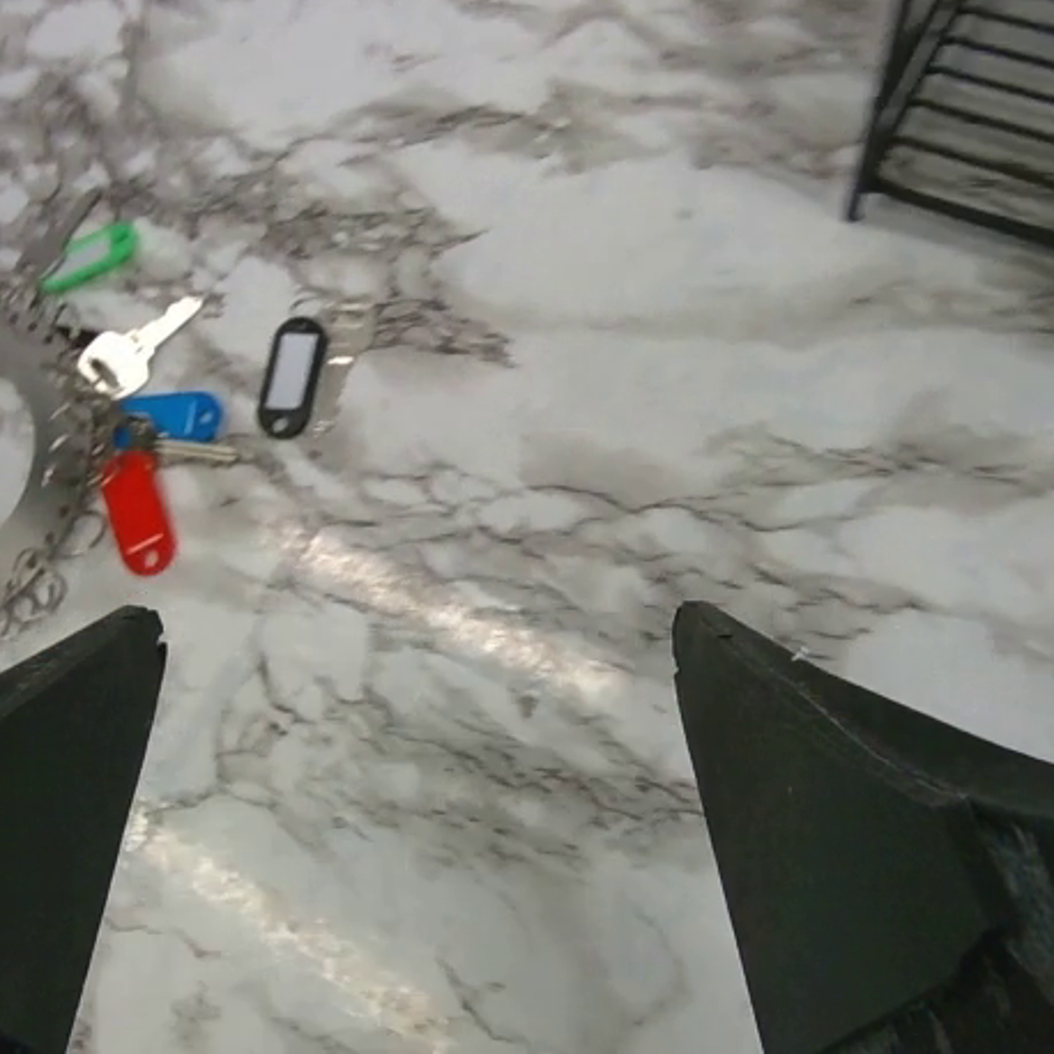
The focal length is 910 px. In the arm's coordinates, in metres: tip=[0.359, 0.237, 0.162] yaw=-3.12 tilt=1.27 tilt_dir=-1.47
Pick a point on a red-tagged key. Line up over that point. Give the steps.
Red-tagged key: at (143, 530)
Going straight down, the gripper lands at: (543, 739)
Gap right in the image ≈ -0.142 m
Gap up in the image ≈ 0.079 m
Image right, in the arm's axes = (cos(yaw), sin(yaw)) = (cos(-3.12), sin(-3.12)) = (-1.000, -0.022)
Image up, in the arm's axes = (-sin(yaw), cos(yaw)) = (0.022, -1.000)
Move = gap right * image right + gap up * image up = -0.142 * (-1.000, -0.022) + 0.079 * (0.022, -1.000) = (0.144, -0.076) m
New position = tip + move = (0.359, 0.237) + (0.144, -0.076) = (0.503, 0.161) m
Distance to move = sqrt(0.144^2 + (-0.076)^2) = 0.163 m
Lined up before moving (within 0.02 m)? 0.163 >= 0.02, so no
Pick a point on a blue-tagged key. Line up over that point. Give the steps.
Blue-tagged key: at (189, 415)
Going straight down, the gripper lands at: (543, 739)
Gap right in the image ≈ -0.126 m
Gap up in the image ≈ 0.123 m
Image right, in the arm's axes = (cos(yaw), sin(yaw)) = (cos(-3.12), sin(-3.12)) = (-1.000, -0.022)
Image up, in the arm's axes = (-sin(yaw), cos(yaw)) = (0.022, -1.000)
Move = gap right * image right + gap up * image up = -0.126 * (-1.000, -0.022) + 0.123 * (0.022, -1.000) = (0.129, -0.120) m
New position = tip + move = (0.359, 0.237) + (0.129, -0.120) = (0.488, 0.117) m
Distance to move = sqrt(0.129^2 + (-0.120)^2) = 0.176 m
Lined up before moving (within 0.02 m)? 0.176 >= 0.02, so no
